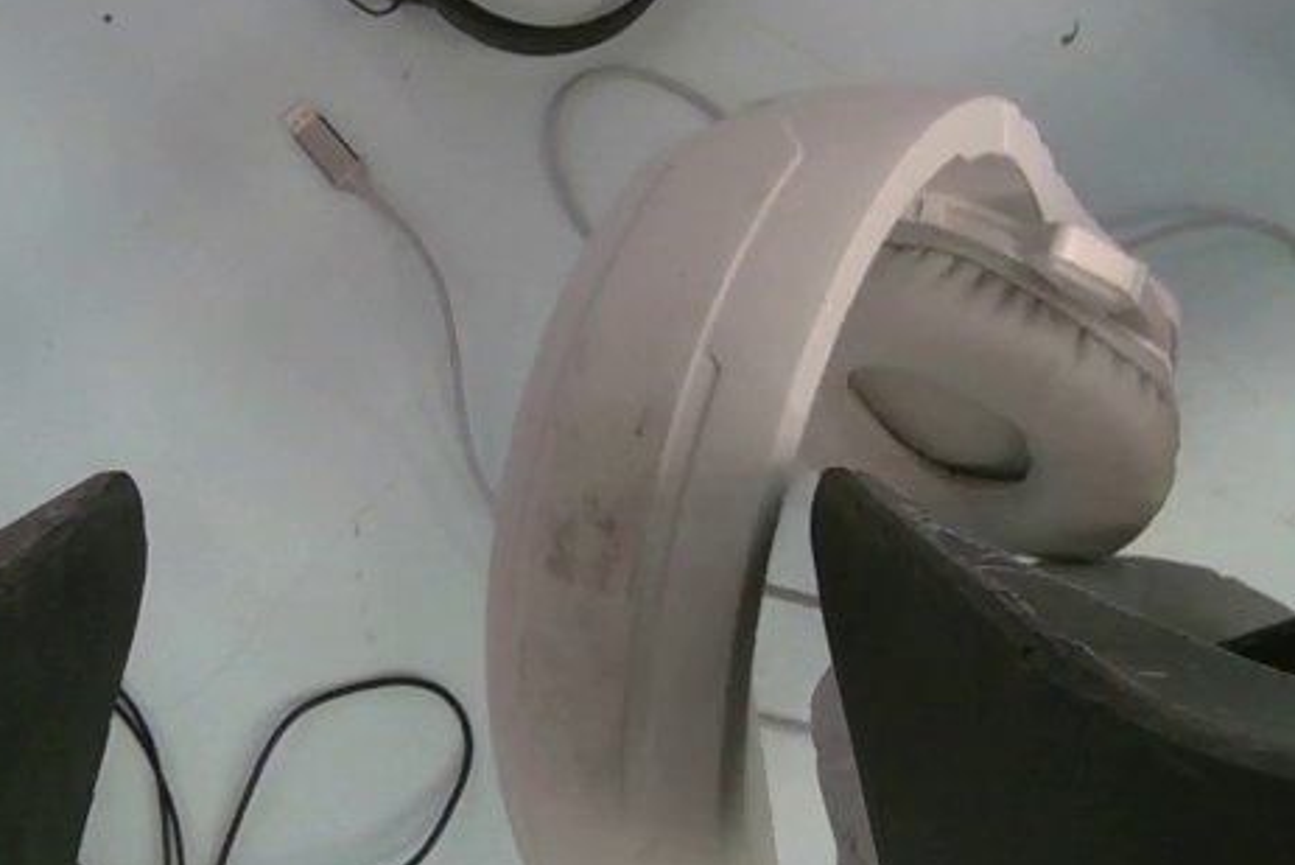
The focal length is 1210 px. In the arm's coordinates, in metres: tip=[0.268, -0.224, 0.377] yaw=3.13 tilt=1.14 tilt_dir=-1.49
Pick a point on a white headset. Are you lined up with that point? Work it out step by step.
White headset: pixel (773, 286)
Spot straight below the gripper: (497, 500)
Offset right in the picture ≈ 0.037 m
Offset up in the picture ≈ 0.024 m
Picture right, in the arm's axes = (cos(yaw), sin(yaw)) = (cos(3.13), sin(3.13)) = (-1.000, 0.012)
Picture up, in the arm's axes = (-sin(yaw), cos(yaw)) = (-0.012, -1.000)
Move = offset right × picture right + offset up × picture up = 0.037 × (-1.000, 0.012) + 0.024 × (-0.012, -1.000) = (-0.037, -0.024) m
New position = tip + move = (0.268, -0.224) + (-0.037, -0.024) = (0.231, -0.248) m
Distance to move = √((-0.037)² + (-0.024)²) = 0.044 m
Lined up (within 0.02 m)? 0.044 ≥ 0.02, so no
